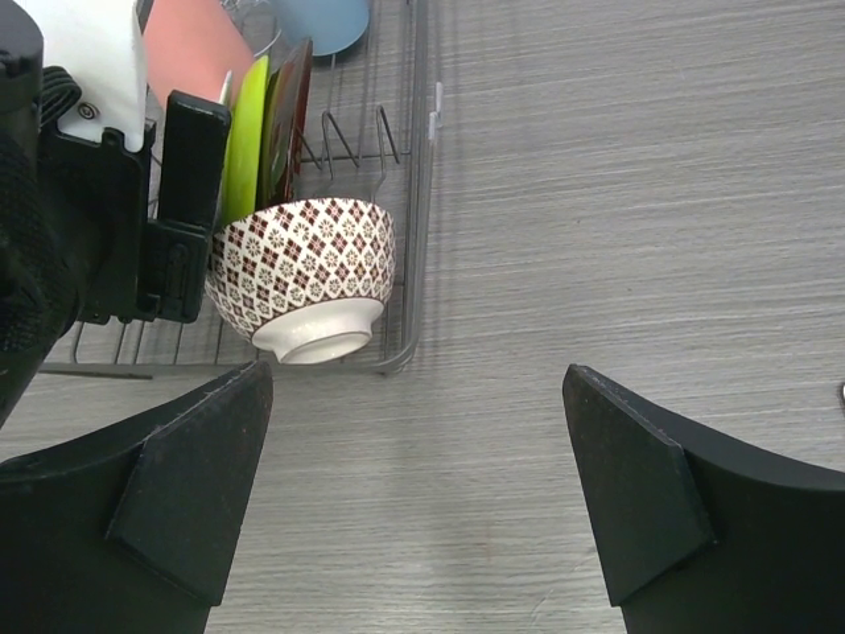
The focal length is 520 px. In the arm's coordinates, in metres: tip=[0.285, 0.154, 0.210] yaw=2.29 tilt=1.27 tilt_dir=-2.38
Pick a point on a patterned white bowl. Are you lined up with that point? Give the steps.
Patterned white bowl: pixel (300, 276)
Where the gripper would land, going straight down: (466, 462)
Offset right in the picture ≈ -0.069 m
Offset up in the picture ≈ 0.074 m
Picture right, in the arm's axes = (cos(yaw), sin(yaw)) = (cos(2.29), sin(2.29)) = (-0.659, 0.752)
Picture up, in the arm's axes = (-sin(yaw), cos(yaw)) = (-0.752, -0.659)
Move = offset right · picture right + offset up · picture up = -0.069 · (-0.659, 0.752) + 0.074 · (-0.752, -0.659) = (-0.010, -0.101) m
Goal = tip + move = (0.285, 0.154) + (-0.010, -0.101) = (0.275, 0.053) m
Length of the move = √((-0.010)² + (-0.101)²) = 0.101 m
Lined up (within 0.02 m)? 0.101 ≥ 0.02, so no
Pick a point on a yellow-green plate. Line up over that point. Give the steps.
Yellow-green plate: pixel (247, 115)
Where the gripper would land, going straight down: (466, 462)
Offset right in the picture ≈ -0.100 m
Offset up in the picture ≈ 0.162 m
Picture right, in the arm's axes = (cos(yaw), sin(yaw)) = (cos(2.29), sin(2.29)) = (-0.659, 0.752)
Picture up, in the arm's axes = (-sin(yaw), cos(yaw)) = (-0.752, -0.659)
Move = offset right · picture right + offset up · picture up = -0.100 · (-0.659, 0.752) + 0.162 · (-0.752, -0.659) = (-0.056, -0.182) m
Goal = tip + move = (0.285, 0.154) + (-0.056, -0.182) = (0.229, -0.028) m
Length of the move = √((-0.056)² + (-0.182)²) = 0.190 m
Lined up before the move (within 0.02 m)? 0.190 ≥ 0.02, so no
